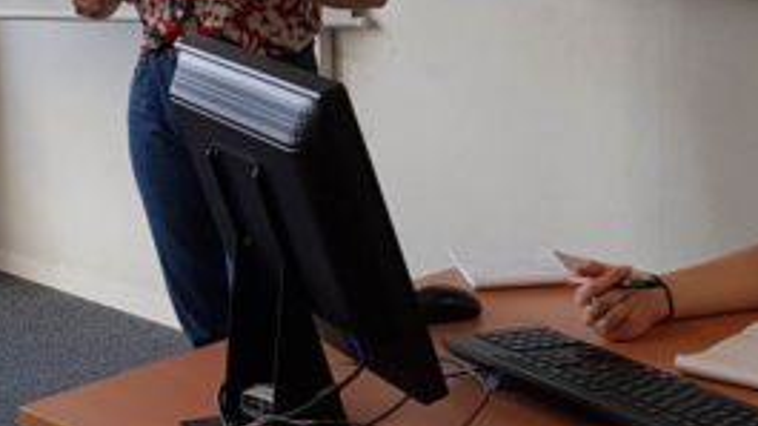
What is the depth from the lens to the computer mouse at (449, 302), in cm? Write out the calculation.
Edges: (418, 304), (482, 304)
Real size across the view ≈ 7.7 cm
Size in pixels = 482 − 418 = 64 px
Focal length ≈ 1680 px
Depth = focal length × real size / size in pixels = 1680 × 7.7 / 64 = 202.1 cm
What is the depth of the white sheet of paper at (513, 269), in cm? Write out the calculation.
Edges: (457, 273), (570, 266)
Real size across the view ≈ 14.7 cm
Size in pixels = √((570 − 457)² + (273 − 266)²) = 113 px
Depth = focal length × real size / size in pixels = 1680 × 14.7 / 113 = 218.5 cm
